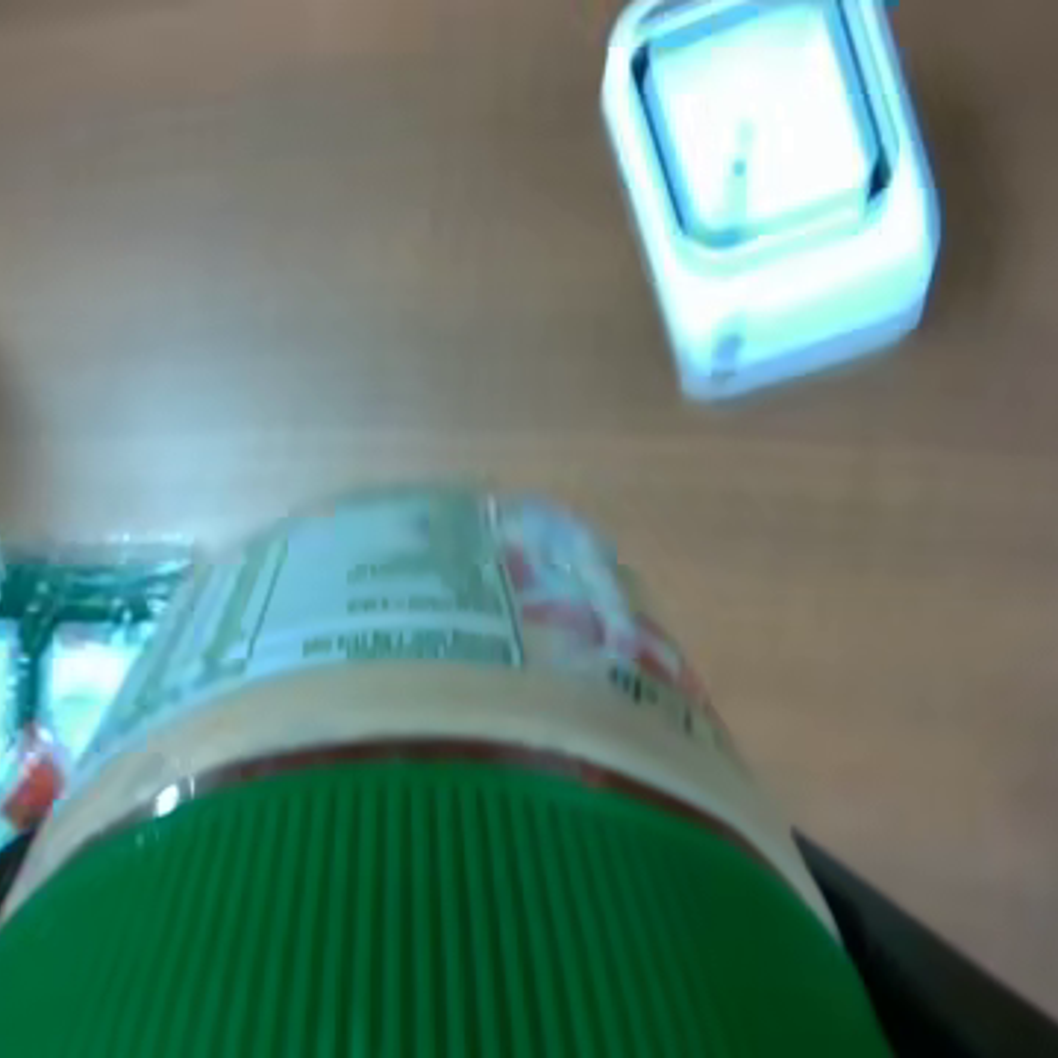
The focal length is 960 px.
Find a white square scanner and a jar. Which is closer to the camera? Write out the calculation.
White square scanner: pixel (771, 183), depth ≈ 32.1 cm
Jar: pixel (407, 603), depth ≈ 8.3 cm
Depths: 8.3 < 32.1
Closer: jar
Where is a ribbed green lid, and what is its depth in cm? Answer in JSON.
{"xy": [401, 897], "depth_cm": 5.7}
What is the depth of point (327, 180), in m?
0.460
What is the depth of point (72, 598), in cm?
45.2
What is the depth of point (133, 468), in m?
0.465
